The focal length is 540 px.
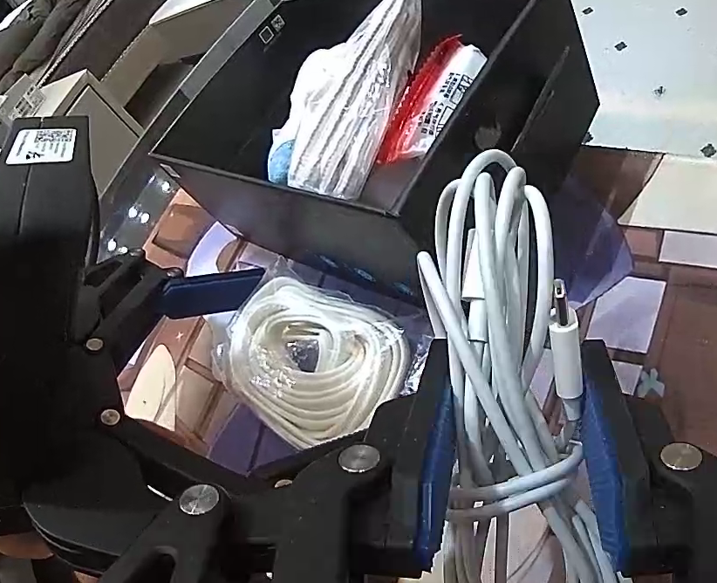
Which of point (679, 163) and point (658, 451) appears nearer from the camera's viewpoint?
point (658, 451)

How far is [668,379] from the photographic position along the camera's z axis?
0.147 meters

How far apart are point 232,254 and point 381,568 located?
0.249 meters

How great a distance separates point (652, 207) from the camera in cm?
17.6

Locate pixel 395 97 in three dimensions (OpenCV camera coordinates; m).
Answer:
(0.012, -0.072, 0.192)

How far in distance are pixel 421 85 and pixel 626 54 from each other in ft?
2.536

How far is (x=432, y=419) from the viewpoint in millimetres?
93

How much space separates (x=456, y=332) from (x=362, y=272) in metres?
0.114

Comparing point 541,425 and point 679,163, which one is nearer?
point 541,425

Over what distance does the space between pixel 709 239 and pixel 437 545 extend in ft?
0.490

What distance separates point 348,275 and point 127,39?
1870 millimetres

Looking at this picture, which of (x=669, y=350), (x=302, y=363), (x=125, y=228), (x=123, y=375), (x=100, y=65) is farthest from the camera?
(x=100, y=65)

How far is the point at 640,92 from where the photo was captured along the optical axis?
70.9cm

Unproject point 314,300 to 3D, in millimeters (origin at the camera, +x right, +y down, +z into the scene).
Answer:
(-18, 4, 222)

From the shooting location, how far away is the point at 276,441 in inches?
8.74

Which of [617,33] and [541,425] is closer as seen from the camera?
[541,425]

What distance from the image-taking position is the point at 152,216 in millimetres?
433

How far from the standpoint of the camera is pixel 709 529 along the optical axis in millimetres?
55

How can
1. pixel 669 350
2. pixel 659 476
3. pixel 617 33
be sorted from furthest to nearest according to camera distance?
pixel 617 33, pixel 669 350, pixel 659 476

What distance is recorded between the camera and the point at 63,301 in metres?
0.126

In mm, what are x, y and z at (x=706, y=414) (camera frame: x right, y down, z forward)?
(102, 41, 135)

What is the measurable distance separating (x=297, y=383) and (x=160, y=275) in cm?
8.7

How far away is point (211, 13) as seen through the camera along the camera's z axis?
3.450 feet
